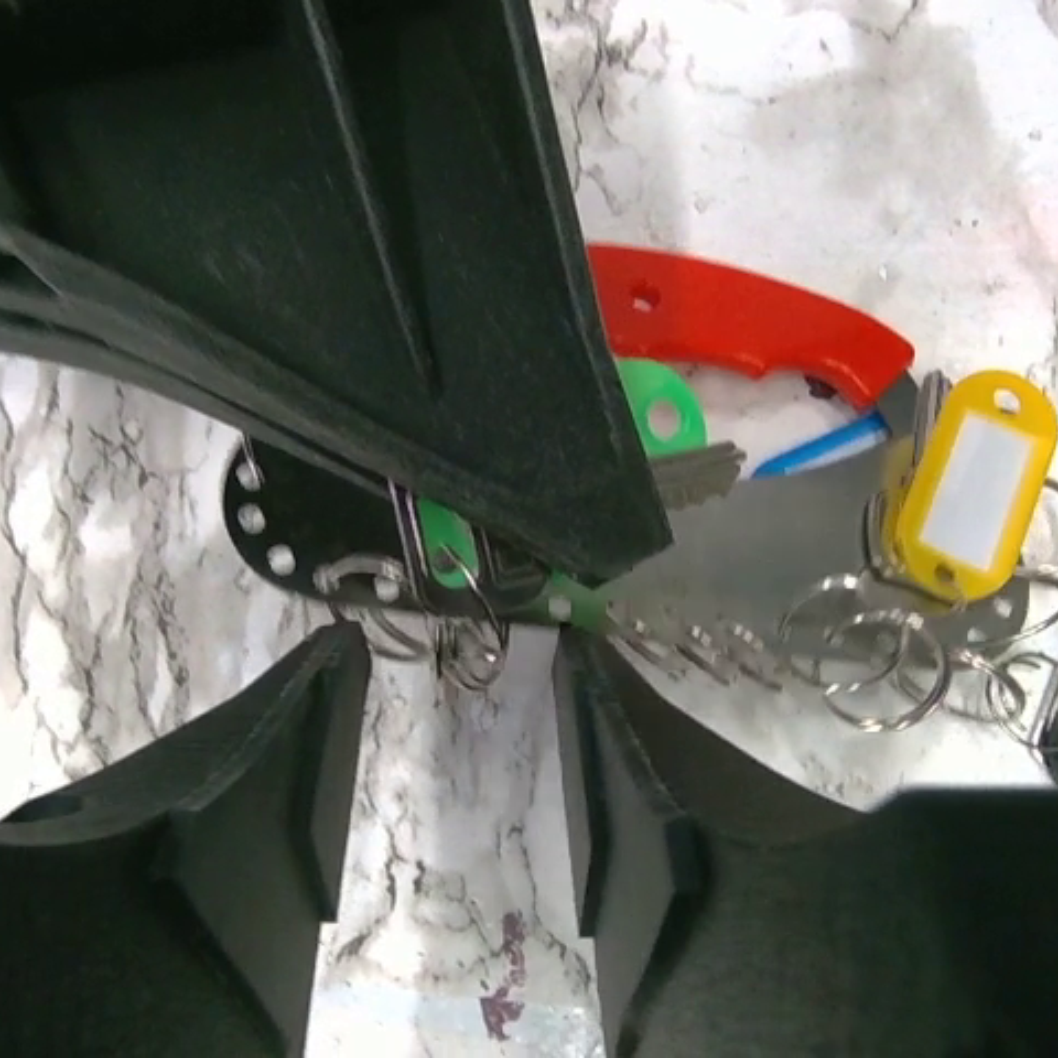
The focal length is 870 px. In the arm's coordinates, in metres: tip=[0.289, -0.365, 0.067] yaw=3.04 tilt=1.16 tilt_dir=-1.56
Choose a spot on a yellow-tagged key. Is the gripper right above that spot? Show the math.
Yellow-tagged key: pixel (979, 479)
Where the gripper would land: (525, 678)
Gap right in the image: about 0.092 m
Gap up in the image: about 0.032 m
Image right, in the arm's axes = (cos(yaw), sin(yaw)) = (cos(3.04), sin(3.04)) = (-0.995, 0.101)
Image up, in the arm's axes = (-sin(yaw), cos(yaw)) = (-0.101, -0.995)
Move = gap right * image right + gap up * image up = 0.092 * (-0.995, 0.101) + 0.032 * (-0.101, -0.995) = (-0.095, -0.023) m
Goal = tip + move = (0.289, -0.365) + (-0.095, -0.023) = (0.194, -0.388) m
Length of the move = sqrt((-0.095)^2 + (-0.023)^2) = 0.098 m
Lined up (within 0.02 m)? 0.098 >= 0.02, so no
